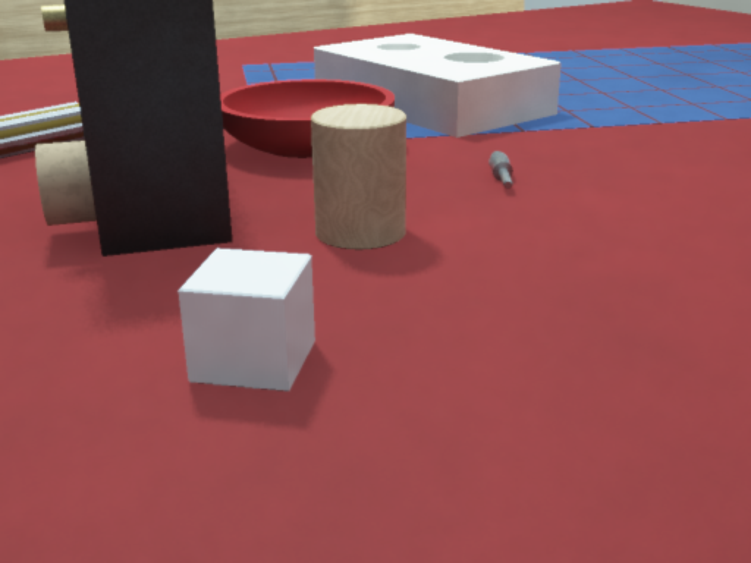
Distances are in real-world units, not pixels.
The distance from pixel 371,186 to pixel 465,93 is 6.2 inches.
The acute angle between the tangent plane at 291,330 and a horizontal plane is 89°.
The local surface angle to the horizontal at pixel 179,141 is 90°.
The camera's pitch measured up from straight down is 65°.
